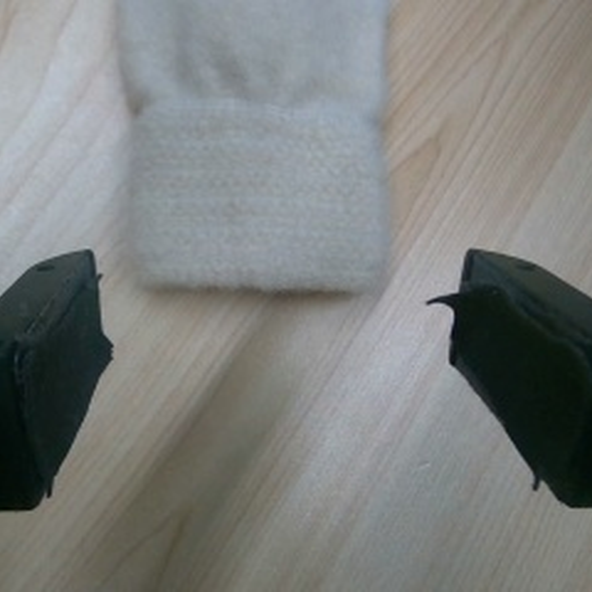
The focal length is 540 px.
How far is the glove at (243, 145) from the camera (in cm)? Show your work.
Physical span ≈ 7.3 cm
Edge pixels: (134, 145), (378, 145)
Span in pixels = 378 − 134 = 244 px
Distance = focal length × physical span / span in pixels = 540 × 7.3 / 244 = 16.2 cm
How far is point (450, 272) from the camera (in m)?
0.172
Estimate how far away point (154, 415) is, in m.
0.149
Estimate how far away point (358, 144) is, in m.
0.162
